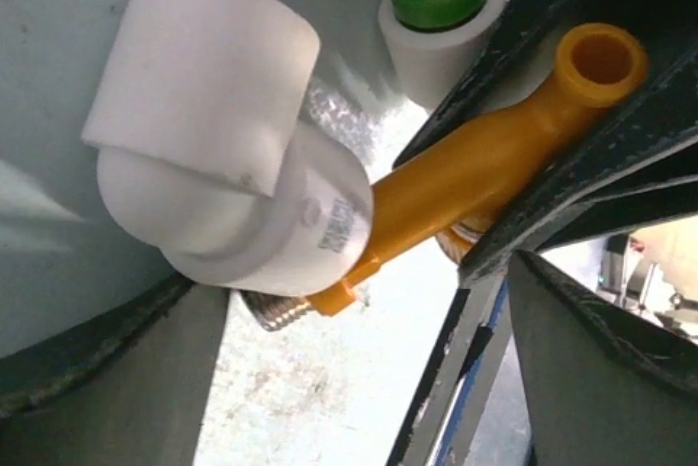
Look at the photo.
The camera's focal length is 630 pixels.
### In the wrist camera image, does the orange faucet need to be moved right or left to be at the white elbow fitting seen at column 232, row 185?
Left.

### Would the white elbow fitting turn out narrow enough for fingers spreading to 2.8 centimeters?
No.

